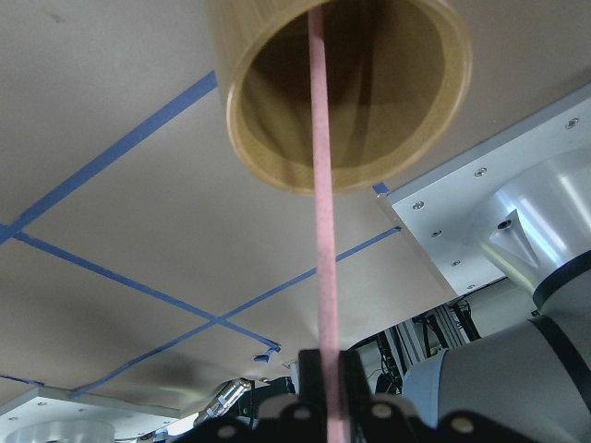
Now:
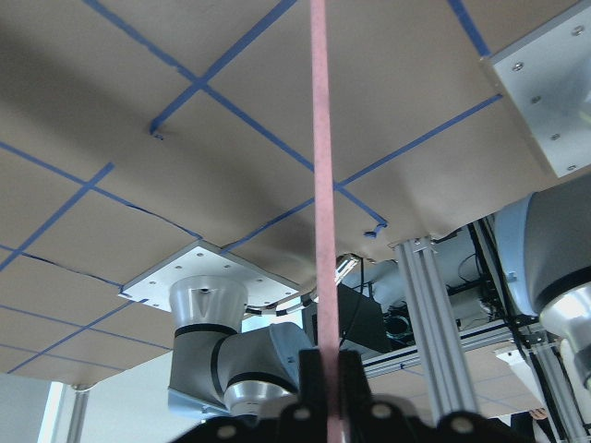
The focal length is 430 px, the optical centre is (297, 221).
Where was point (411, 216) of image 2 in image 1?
[307, 337]
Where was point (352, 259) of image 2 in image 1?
[241, 384]
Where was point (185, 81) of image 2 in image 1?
out of view
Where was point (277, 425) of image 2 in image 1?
on the gripper
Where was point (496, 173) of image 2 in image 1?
[396, 294]
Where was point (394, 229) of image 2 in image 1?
[289, 350]
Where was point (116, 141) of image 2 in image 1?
out of view
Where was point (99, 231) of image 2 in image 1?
out of view
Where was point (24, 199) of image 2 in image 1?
out of view
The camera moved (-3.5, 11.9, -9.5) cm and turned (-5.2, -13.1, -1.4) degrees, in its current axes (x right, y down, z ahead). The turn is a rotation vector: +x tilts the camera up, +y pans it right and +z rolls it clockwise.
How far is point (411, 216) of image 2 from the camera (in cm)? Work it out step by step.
Same point in image 1: (307, 337)
Lens distortion: small
Corrected for the turn = (307, 337) rotated by (5.2, 13.1, 1.4) degrees = (404, 300)
Parallax in y = 300 - 216 = 84 px
Pixels from centre = 300 - 221 = 79 px
Depth = (focal length * move down - pixels from centre * move ahead) / parallax = (430 * 11.9 - 79 * (-9.5)) / 84 = (5117 - (-750.5)) / 84 = 5867.5 / 84 = 69.9 cm
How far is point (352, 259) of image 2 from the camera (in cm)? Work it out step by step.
Same point in image 1: (241, 384)
Lens distortion: small
Corrected for the turn = (241, 384) rotated by (5.2, 13.1, 1.4) degrees = (337, 340)
Parallax in y = 340 - 259 = 81 px
Pixels from centre = 340 - 221 = 119 px
Depth = (focal length * move down - pixels from centre * move ahead) / parallax = (430 * 11.9 - 119 * (-9.5)) / 81 = (5117 - (-1130.5)) / 81 = 6247.5 / 81 = 77.1 cm
